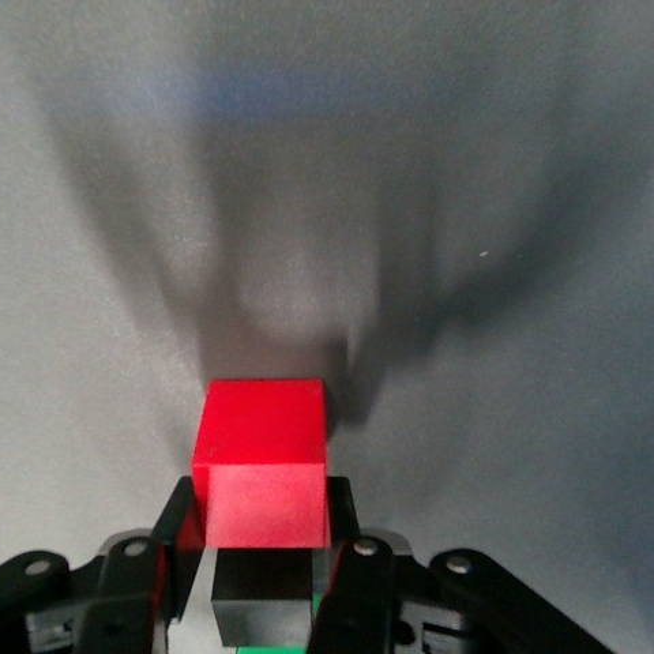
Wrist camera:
<question>How much is the width of the red cube at 259,465 (inches)?</question>
<answer>1.4 inches</answer>
<question>What's the distance to the black cube at 267,600 from the camera position (inches)?</question>
<answer>5.9 inches</answer>
<question>Give the depth of the red cube at 259,465 relative to the camera. Report lengths in inches.</question>
<answer>5.5 inches</answer>
